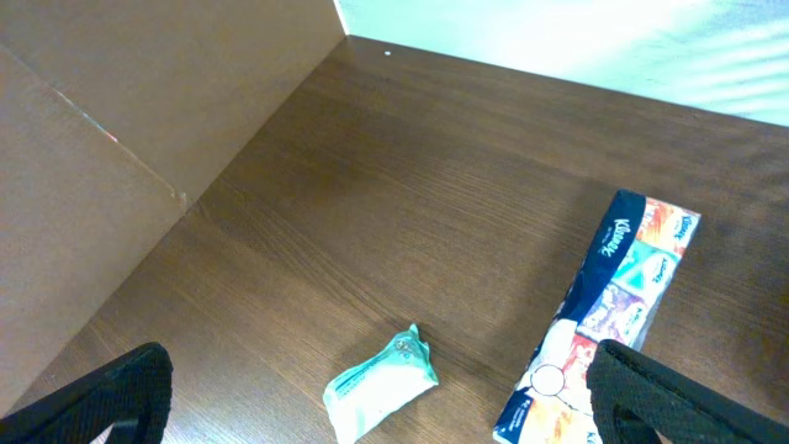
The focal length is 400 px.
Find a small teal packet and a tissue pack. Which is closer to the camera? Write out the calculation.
Small teal packet: pixel (382, 382), depth ~ 37.2 cm
Tissue pack: pixel (617, 308), depth ~ 33.8 cm
Comparison: 33.8 < 37.2
Closer to the camera: tissue pack
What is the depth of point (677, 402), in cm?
6.5
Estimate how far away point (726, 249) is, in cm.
39.8
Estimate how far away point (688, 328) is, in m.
0.371
